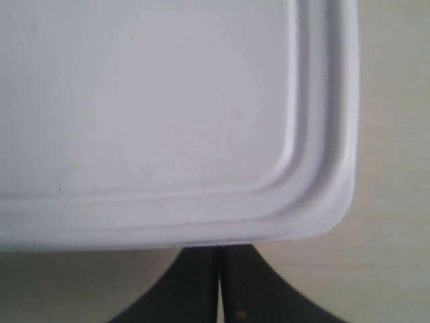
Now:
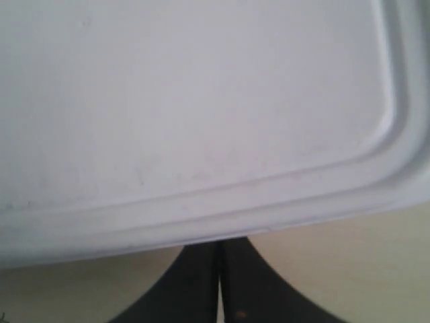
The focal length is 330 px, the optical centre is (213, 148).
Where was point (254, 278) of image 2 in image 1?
on the gripper
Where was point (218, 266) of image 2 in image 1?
on the gripper
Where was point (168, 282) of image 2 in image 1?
on the gripper
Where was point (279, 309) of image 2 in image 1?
on the gripper
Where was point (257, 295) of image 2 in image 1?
on the gripper
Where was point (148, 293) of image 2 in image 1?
on the gripper
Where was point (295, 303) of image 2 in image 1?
on the gripper
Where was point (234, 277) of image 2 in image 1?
on the gripper
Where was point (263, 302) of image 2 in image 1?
on the gripper
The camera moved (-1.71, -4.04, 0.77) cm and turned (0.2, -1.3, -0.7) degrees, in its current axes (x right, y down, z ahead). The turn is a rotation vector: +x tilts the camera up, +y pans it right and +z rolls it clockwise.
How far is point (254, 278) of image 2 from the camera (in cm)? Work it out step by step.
Match in image 1: it moves with the camera, so can't triangulate
Estimated depth ≈ 7.7 cm
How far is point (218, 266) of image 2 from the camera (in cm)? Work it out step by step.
Match in image 1: it moves with the camera, so can't triangulate
Estimated depth ≈ 9.8 cm
